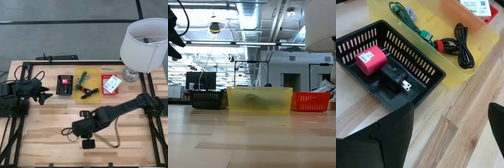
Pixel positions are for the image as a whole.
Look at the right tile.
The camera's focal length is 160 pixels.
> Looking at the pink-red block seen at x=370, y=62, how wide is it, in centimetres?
To fit around the pink-red block seen at x=370, y=62, the fingers should spread 4.8 cm.
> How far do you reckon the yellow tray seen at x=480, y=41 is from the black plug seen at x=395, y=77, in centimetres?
The distance from the yellow tray seen at x=480, y=41 to the black plug seen at x=395, y=77 is 25.7 cm.
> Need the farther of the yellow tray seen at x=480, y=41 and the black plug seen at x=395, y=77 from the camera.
Ranking the yellow tray seen at x=480, y=41 and the black plug seen at x=395, y=77 by depth, the farther comes out as the yellow tray.
